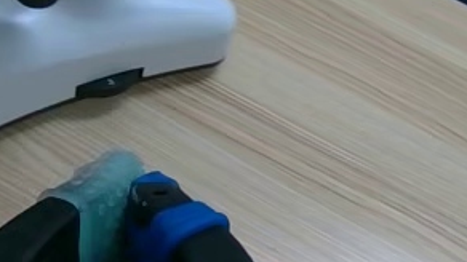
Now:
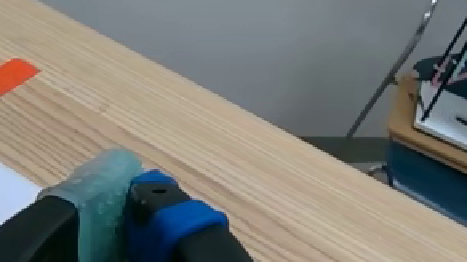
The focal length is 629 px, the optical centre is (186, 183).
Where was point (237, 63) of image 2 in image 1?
out of view
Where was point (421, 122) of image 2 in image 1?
out of view
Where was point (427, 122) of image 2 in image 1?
out of view
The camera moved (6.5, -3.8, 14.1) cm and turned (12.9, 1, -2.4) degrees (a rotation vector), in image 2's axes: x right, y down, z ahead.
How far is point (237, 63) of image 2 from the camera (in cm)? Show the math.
Match in image 1: out of view, so can't triangulate
Depth by eye ≈ 125.7 cm
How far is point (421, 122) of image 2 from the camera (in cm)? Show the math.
Match in image 1: out of view, so can't triangulate
Depth by eye ≈ 98.8 cm
